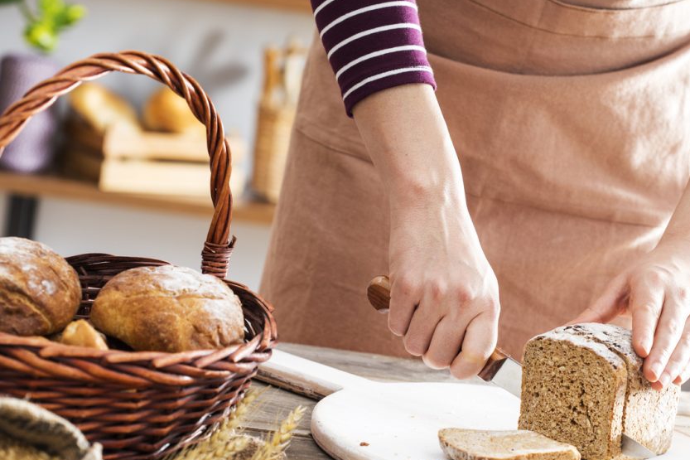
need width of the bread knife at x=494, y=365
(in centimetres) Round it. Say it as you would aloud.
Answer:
Three centimetres
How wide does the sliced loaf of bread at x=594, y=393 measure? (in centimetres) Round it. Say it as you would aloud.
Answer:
Ten centimetres
